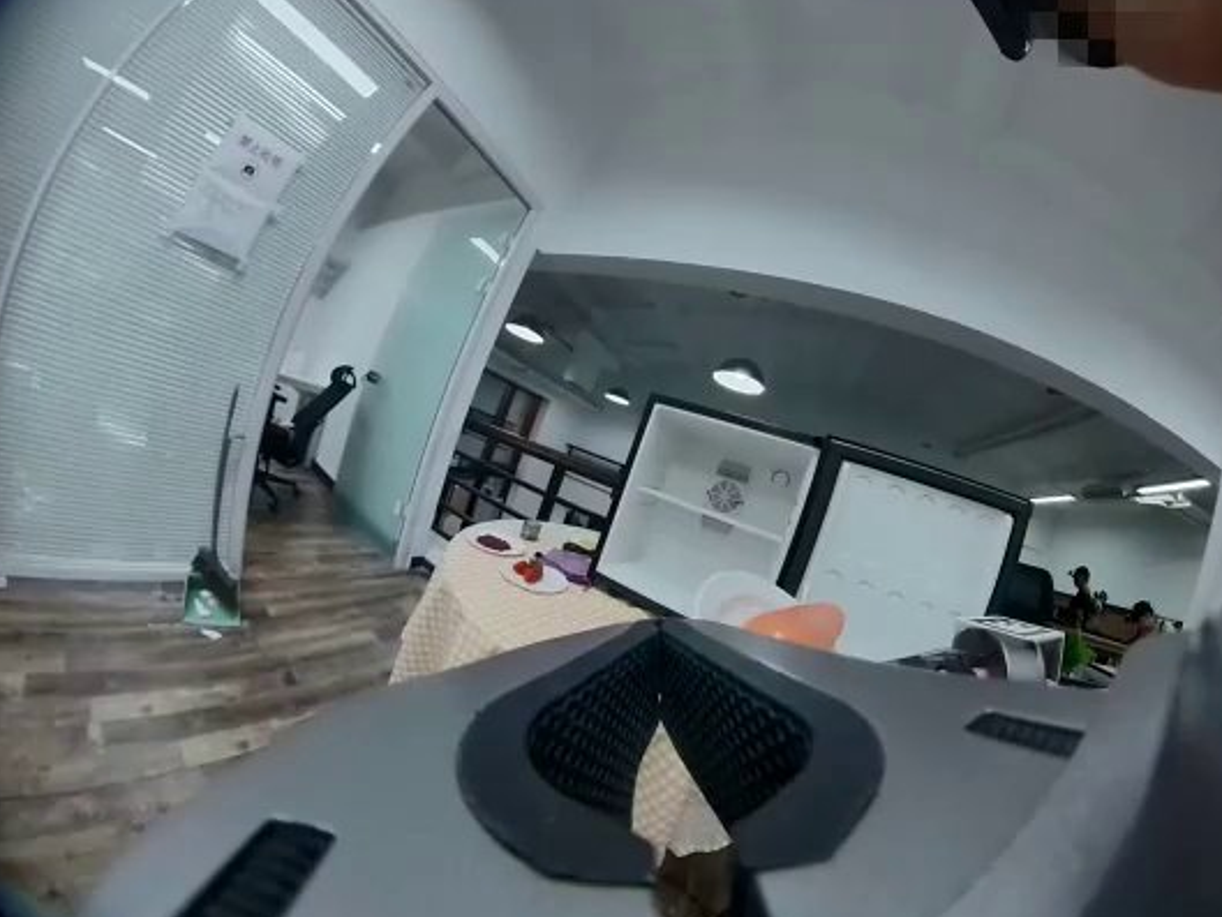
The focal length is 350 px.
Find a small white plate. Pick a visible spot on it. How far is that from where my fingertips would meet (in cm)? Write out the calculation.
Where the fingertips would meet: at (684, 611), depth ≈ 11.0 cm
Small white plate: at (472, 534), depth ≈ 79.0 cm
Forward = object depth - fingertip depth = 79.0 - 11.0 = 68.0 cm
Right of the fingertips ≈ -47.4 cm
Down from the fingertips ≈ 15.2 cm
Straight-line distance = √(forward² + right² + down²) = √(68.0² + (-47.4)² + 15.2²) = 84.3 cm
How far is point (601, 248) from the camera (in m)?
1.843
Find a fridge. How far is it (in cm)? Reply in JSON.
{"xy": [908, 546], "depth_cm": 50.5}
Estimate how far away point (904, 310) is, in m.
1.317
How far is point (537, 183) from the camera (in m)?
1.739
